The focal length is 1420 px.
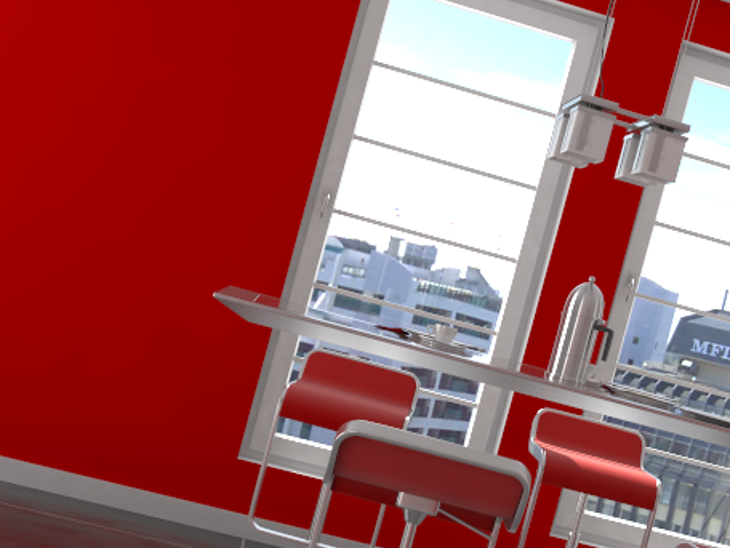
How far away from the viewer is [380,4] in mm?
5790

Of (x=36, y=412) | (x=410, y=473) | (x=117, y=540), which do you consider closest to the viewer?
(x=410, y=473)

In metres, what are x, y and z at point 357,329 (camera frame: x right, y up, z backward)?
(-0.02, -0.13, -3.44)

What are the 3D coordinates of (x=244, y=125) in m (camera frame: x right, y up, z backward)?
(-0.47, 0.58, -5.66)

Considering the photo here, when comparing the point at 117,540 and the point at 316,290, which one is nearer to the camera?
the point at 117,540

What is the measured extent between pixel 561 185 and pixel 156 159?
5.36 feet

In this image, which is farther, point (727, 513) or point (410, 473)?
point (727, 513)

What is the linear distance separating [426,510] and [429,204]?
298cm

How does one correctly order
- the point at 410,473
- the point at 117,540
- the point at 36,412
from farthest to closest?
the point at 36,412
the point at 117,540
the point at 410,473

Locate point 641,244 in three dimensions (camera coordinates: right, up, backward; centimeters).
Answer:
(115, 12, -585)

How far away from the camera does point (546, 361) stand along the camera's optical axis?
18.8ft

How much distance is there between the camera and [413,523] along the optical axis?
2981 mm

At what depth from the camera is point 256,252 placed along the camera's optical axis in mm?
5668

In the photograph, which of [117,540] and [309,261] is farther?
[309,261]

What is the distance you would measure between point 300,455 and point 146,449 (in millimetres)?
608

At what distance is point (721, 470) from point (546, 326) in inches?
39.5

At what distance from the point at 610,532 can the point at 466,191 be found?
61.0 inches

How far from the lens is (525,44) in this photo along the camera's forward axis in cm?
584

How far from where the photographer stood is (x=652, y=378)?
19.3 ft

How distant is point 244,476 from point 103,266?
3.23ft

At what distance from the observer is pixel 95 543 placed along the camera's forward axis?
496 cm

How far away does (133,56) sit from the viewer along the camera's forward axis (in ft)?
18.5

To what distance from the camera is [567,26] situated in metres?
5.83
